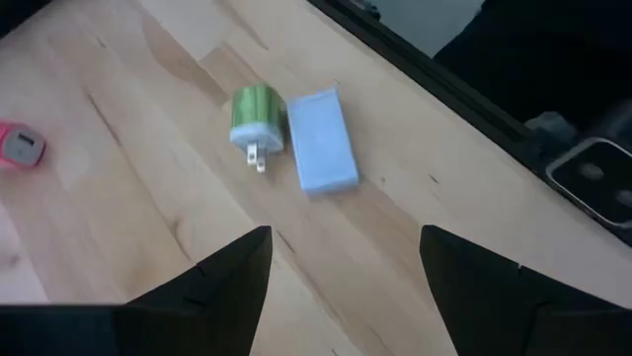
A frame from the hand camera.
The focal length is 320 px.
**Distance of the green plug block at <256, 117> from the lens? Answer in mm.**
About 180mm from the camera.

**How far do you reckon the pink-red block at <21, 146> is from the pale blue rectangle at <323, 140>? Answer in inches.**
Looks like 8.4in.

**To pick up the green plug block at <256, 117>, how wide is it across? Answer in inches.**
The green plug block at <256, 117>: about 1.2in.

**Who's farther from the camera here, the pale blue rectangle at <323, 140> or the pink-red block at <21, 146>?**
My answer is the pink-red block.

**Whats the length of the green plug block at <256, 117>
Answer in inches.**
I'd say 1.9in.

